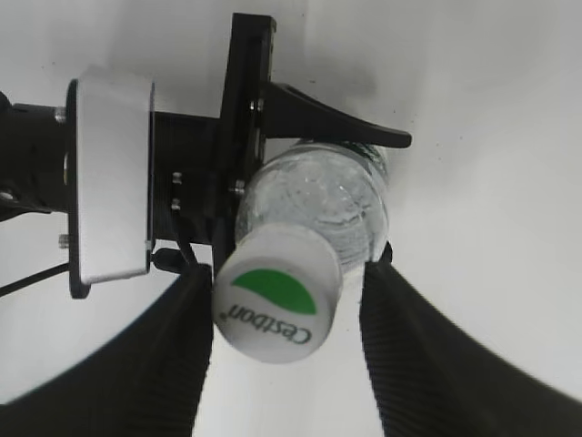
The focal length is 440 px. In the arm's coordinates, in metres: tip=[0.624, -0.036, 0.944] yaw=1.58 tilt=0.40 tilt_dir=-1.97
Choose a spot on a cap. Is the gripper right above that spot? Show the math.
Cap: at (275, 306)
Spot straight below the gripper: (288, 295)
Error right in the image ≈ 0.004 m
Error up in the image ≈ 0.008 m (measured in the arm's xy plane; from this camera angle, the point appears below the landing spot)
Image right, in the arm's axes = (cos(yaw), sin(yaw)) = (cos(1.58), sin(1.58)) = (-0.009, 1.000)
Image up, in the arm's axes = (-sin(yaw), cos(yaw)) = (-1.000, -0.009)
Move = error right · image right + error up · image up = 0.004 · (-0.009, 1.000) + 0.008 · (-1.000, -0.009) = (-0.008, 0.004) m
Target = tip + move = (0.624, -0.036) + (-0.008, 0.004) = (0.616, -0.032) m
Length of the move = √((-0.008)² + 0.004²) = 0.009 m
Lined up (within 0.02 m)? 0.009 < 0.02, so yes
